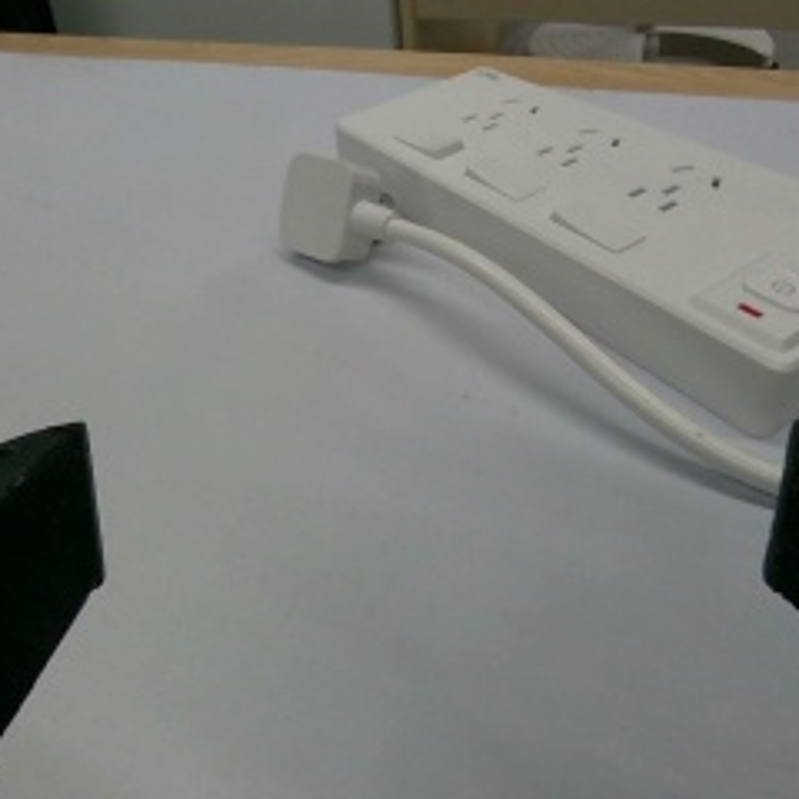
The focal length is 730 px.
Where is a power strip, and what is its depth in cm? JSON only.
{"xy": [730, 274], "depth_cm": 20.5}
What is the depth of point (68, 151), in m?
0.382
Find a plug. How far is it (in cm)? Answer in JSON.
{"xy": [327, 188], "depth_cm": 25.6}
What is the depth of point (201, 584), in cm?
17.7
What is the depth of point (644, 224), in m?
0.228
